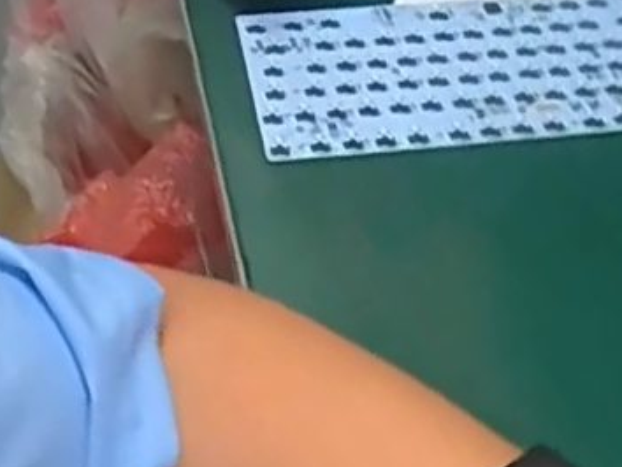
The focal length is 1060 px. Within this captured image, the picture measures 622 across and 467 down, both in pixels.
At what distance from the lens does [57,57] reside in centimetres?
112.0

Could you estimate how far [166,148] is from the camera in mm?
1095

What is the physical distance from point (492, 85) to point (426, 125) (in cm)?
5.5

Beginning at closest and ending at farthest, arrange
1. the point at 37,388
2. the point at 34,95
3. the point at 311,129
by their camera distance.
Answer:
the point at 37,388 → the point at 311,129 → the point at 34,95

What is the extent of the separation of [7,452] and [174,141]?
2.676 ft

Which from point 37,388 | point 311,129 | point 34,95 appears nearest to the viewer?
point 37,388

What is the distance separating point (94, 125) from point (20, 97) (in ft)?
0.292

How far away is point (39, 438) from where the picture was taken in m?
0.309

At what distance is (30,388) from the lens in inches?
12.09

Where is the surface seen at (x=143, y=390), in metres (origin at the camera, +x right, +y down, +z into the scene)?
(-0.054, 0.050, 0.342)

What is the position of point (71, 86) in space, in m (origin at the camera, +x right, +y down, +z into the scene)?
(-0.252, -0.154, 1.096)

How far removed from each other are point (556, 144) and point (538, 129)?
0.54 inches

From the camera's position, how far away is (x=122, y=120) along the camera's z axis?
1.104 m

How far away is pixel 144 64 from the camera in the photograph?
1.073 meters

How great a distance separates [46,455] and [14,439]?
0.017 m

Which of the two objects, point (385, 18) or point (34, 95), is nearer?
point (385, 18)

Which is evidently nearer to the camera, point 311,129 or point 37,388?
point 37,388

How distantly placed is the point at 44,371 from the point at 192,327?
0.236 ft

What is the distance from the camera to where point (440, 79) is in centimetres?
64.2

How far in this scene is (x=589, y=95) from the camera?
64.6 centimetres

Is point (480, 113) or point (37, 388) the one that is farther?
point (480, 113)

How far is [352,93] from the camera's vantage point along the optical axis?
0.629 m

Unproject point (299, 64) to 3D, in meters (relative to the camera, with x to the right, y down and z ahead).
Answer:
(-0.007, -0.103, 0.639)
